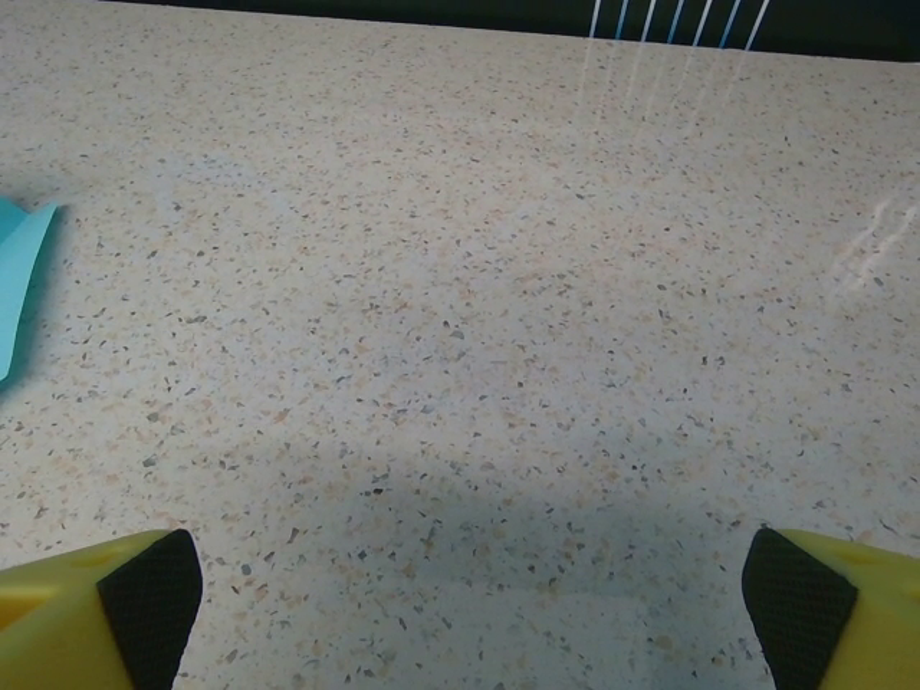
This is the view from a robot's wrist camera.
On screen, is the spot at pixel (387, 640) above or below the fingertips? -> below
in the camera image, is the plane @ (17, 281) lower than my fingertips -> no
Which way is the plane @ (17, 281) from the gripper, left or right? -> left
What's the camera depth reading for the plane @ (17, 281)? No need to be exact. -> 22cm
